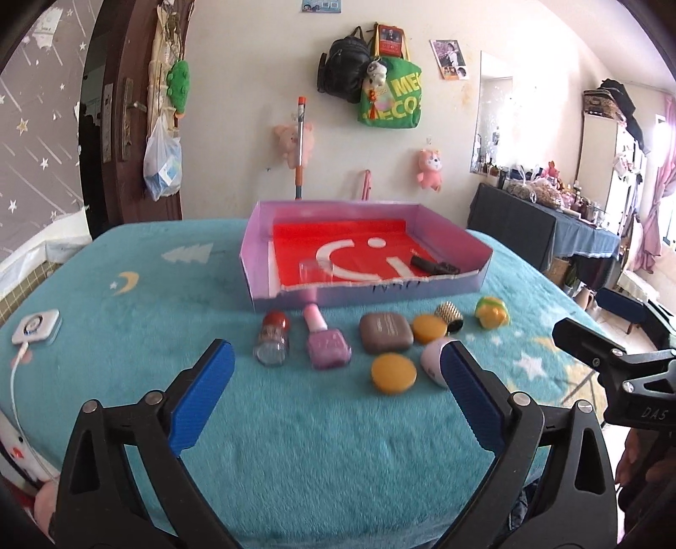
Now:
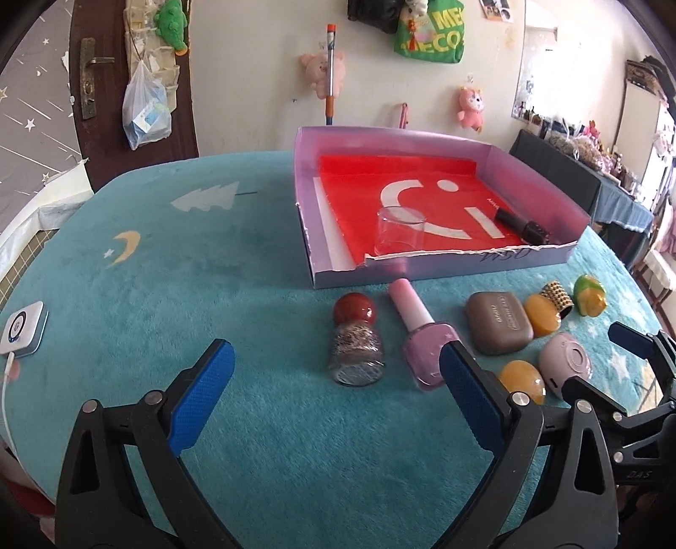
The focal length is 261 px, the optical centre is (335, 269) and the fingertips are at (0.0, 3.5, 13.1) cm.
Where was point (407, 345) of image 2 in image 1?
[308, 343]
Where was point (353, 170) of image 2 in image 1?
[299, 235]
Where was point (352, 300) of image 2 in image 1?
[273, 314]
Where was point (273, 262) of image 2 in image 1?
[233, 296]
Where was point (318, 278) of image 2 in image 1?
[256, 304]
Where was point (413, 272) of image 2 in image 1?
[321, 300]
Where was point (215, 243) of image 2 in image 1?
[194, 285]
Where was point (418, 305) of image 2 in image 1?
[319, 319]
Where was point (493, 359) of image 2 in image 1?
[378, 357]
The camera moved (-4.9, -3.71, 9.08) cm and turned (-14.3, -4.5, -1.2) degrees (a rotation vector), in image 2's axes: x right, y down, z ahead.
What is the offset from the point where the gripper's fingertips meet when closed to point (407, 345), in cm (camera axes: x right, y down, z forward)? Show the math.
Match in image 1: (308, 343)
Lens distortion: too large to triangulate
Depth by eye ≈ 14.0 cm
Right of the camera ≈ 4.1 cm
Down from the camera ≈ 4.3 cm
From the fingertips = (right, down, depth) − fingertips = (4.1, 4.3, 14.0) − (0.0, 3.5, 13.1) = (4.1, 0.8, 0.9) cm
Between the fingers? maybe
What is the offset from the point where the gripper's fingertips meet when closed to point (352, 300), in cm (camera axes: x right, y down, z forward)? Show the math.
Match in image 1: (273, 314)
Lens distortion: small
Corrected for the turn = (273, 314) rotated by (14.3, 4.5, 1.2) degrees = (295, 247)
Shift in x = 295 − 352 = -57 px
Pixels from centre = 295 − 335 = -40 px
Depth = (focal length × move right − pixels from centre × move ahead) ÷ shift = (261 × (-4.9) − (-40) × 9.08) ÷ (-57) = (-1278.9 − (-363.2)) ÷ (-57) = -915.7 ÷ (-57) = 16.1 cm
Right of the camera = (x − centre x) × depth ÷ focal length = (352 − 335) × 16.1 ÷ 261 = 1.0 cm
Down from the camera = (y − centre y) × depth ÷ focal length = (300 − 269) × 16.1 ÷ 261 = 1.9 cm
From the fingertips = (right, down, depth) − fingertips = (1.0, 1.9, 16.1) − (0.0, 3.5, 13.1) = (1.0, -1.6, 3.0) cm
Between the fingers? no
